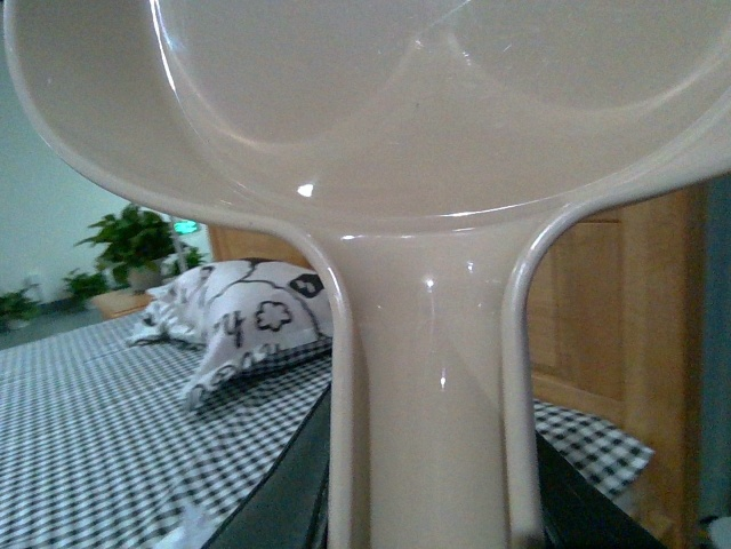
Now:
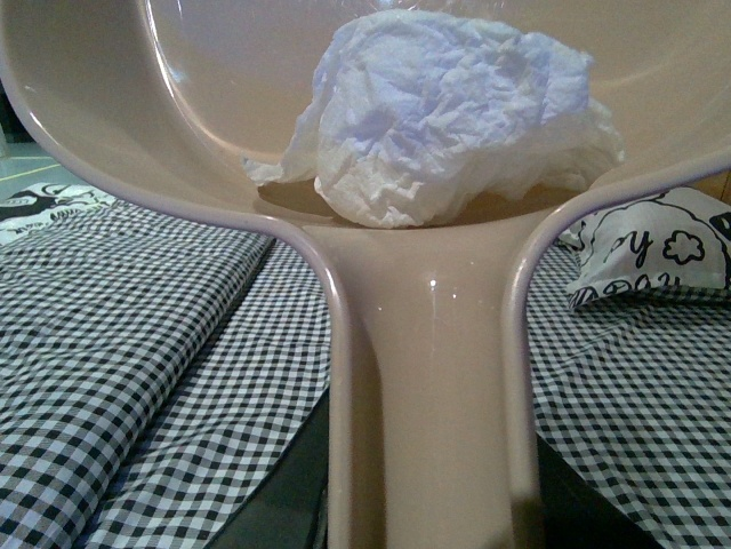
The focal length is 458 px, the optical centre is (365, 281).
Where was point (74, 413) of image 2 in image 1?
out of view
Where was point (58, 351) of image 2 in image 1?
out of view
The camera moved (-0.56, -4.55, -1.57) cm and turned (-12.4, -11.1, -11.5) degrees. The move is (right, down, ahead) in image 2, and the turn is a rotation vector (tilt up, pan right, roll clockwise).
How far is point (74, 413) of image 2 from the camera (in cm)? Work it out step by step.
Same point in image 1: out of view, so can't triangulate
Estimated depth ≈ 48.2 cm
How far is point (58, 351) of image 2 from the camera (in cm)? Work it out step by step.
Same point in image 1: out of view, so can't triangulate
Estimated depth ≈ 58.5 cm
